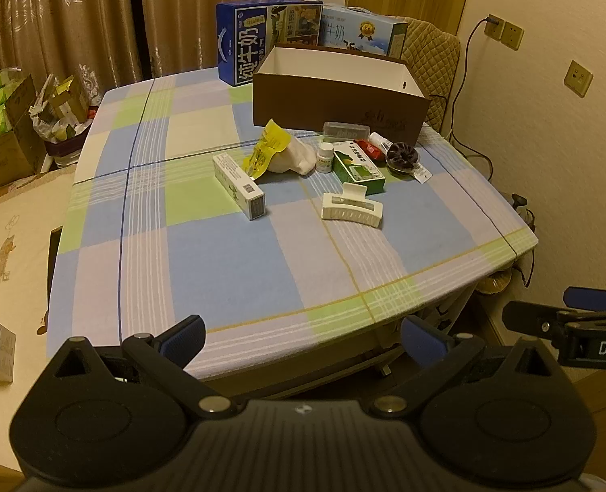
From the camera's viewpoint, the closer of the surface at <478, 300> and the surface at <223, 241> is the surface at <223, 241>.
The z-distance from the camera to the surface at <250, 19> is 562 millimeters.
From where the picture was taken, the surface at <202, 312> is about 324 millimeters away.
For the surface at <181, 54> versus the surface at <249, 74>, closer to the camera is the surface at <249, 74>.
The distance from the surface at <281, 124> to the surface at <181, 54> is 1362 millimeters.
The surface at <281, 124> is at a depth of 570 millimeters.
